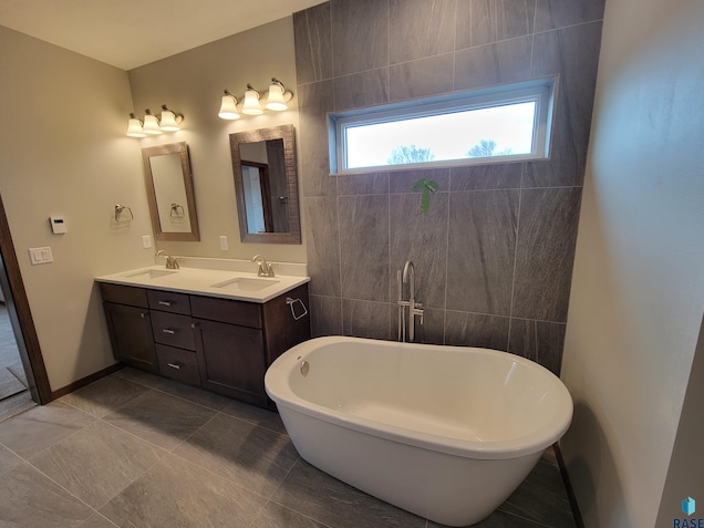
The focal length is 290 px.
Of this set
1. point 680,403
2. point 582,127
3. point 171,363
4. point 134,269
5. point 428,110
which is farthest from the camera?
point 134,269

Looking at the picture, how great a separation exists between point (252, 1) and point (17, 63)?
167 cm

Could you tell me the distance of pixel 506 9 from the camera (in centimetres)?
148

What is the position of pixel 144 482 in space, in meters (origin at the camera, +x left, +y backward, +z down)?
(1.08, -1.50, 1.14)

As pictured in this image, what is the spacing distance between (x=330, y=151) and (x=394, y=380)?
5.22 feet

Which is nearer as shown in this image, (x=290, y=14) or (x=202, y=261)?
(x=290, y=14)

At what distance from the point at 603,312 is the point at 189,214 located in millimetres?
2947

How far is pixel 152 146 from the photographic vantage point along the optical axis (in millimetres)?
2651

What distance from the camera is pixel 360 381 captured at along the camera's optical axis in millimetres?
1897

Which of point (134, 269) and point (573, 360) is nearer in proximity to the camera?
point (573, 360)

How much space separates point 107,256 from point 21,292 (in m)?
0.60

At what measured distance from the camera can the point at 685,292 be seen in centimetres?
73

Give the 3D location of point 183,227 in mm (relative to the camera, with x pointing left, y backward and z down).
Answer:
(1576, -2690, -341)

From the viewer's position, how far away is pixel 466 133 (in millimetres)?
1750

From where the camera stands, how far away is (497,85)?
1555 mm

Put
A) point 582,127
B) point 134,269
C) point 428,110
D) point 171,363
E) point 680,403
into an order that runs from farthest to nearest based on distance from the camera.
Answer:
point 134,269 → point 171,363 → point 428,110 → point 582,127 → point 680,403

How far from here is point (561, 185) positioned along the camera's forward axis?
4.96ft

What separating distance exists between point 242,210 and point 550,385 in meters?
2.32

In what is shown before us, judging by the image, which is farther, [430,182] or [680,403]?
[430,182]

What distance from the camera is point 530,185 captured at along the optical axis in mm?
1566

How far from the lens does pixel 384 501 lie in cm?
136

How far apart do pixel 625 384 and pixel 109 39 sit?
3.59 metres

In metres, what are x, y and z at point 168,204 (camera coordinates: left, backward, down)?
(1.72, -2.71, -0.56)
